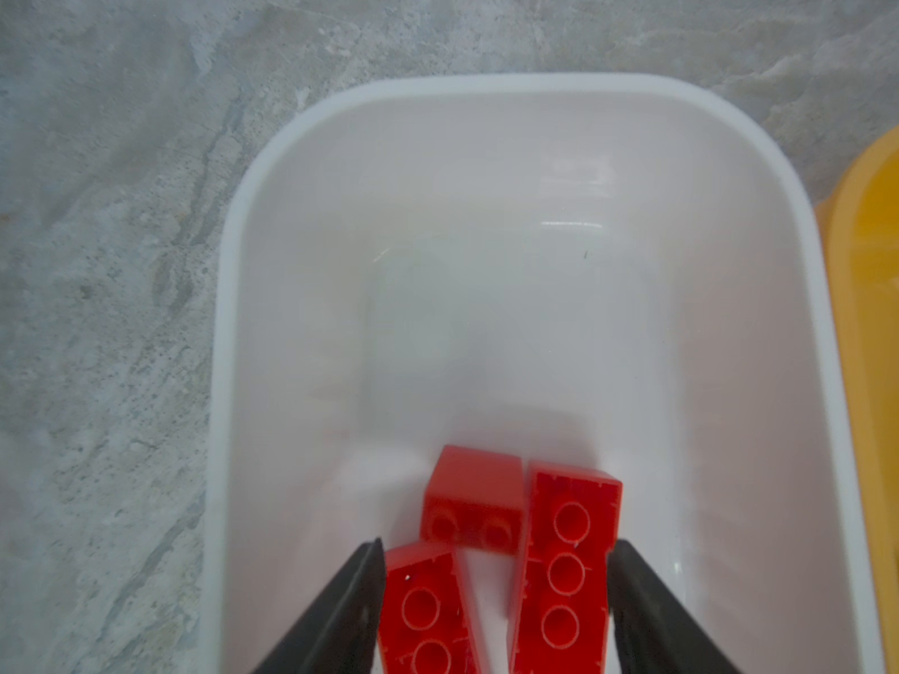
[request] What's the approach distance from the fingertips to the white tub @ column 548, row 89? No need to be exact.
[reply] 7 cm
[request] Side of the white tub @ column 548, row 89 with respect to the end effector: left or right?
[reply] right
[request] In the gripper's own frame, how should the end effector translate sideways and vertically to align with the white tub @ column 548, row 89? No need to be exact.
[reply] 2 cm right, then 10 cm up
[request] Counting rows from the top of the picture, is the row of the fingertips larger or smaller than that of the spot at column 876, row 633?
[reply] smaller
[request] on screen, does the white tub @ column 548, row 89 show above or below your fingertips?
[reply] above
